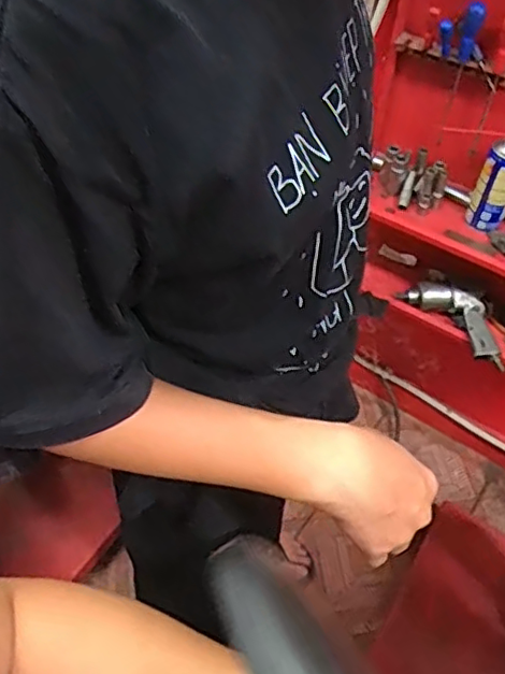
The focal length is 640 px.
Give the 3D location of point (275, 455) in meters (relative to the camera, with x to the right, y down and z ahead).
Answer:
(0.016, 0.080, 0.445)

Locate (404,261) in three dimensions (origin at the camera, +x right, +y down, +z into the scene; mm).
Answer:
(320, -159, 1339)

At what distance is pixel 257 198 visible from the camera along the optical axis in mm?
381

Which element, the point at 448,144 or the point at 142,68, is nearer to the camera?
the point at 142,68

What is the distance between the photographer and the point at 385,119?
45.74 inches

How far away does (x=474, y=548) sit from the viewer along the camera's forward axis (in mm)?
1381

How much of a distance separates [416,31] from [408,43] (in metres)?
0.026

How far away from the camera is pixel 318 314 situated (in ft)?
1.714

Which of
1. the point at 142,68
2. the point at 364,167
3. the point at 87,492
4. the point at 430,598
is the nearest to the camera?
the point at 142,68

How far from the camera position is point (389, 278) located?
1368mm

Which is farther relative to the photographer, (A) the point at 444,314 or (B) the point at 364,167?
(A) the point at 444,314

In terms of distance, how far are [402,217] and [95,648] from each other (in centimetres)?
97.6

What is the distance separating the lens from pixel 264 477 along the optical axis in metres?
0.446

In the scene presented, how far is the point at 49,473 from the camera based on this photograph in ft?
3.985

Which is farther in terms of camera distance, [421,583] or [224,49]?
[421,583]

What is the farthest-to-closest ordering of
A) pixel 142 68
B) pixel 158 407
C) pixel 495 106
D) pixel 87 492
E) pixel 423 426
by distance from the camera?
pixel 423 426 → pixel 87 492 → pixel 495 106 → pixel 158 407 → pixel 142 68

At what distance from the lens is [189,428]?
46.1 centimetres

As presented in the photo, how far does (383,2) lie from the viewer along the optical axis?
1062 millimetres

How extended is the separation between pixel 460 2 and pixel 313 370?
68.0 centimetres

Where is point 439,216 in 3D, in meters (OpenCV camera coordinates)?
(0.346, -0.222, 1.168)

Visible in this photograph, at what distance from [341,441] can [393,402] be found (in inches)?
50.83

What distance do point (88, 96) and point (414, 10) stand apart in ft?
2.619

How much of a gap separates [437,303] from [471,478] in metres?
0.603
